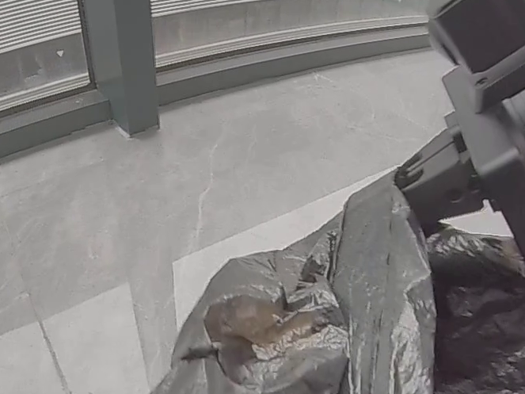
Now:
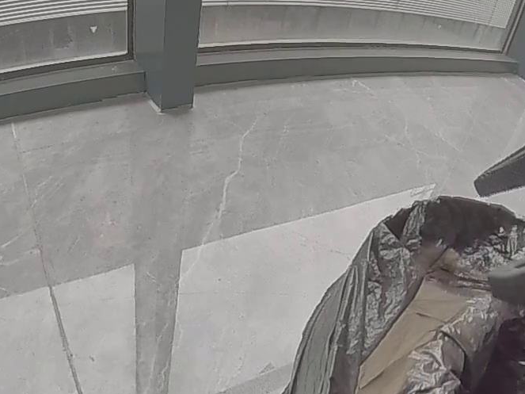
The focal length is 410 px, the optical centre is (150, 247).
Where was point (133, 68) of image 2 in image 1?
[96, 98]
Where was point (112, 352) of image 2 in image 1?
[108, 384]
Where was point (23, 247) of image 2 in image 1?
[12, 293]
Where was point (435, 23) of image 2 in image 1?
[389, 4]
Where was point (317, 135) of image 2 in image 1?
[285, 137]
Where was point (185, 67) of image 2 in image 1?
[146, 89]
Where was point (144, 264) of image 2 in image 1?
[130, 294]
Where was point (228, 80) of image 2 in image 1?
[191, 95]
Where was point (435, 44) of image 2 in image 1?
[392, 25]
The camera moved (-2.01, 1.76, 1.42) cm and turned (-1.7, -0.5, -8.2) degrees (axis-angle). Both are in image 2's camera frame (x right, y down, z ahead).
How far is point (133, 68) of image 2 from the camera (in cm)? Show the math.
Same point in image 1: (96, 98)
Lens distortion: too large to triangulate
Depth by eye ≈ 75.8 cm
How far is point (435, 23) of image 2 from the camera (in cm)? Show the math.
Same point in image 1: (389, 4)
Lens distortion: too large to triangulate
Depth by eye ≈ 98.6 cm
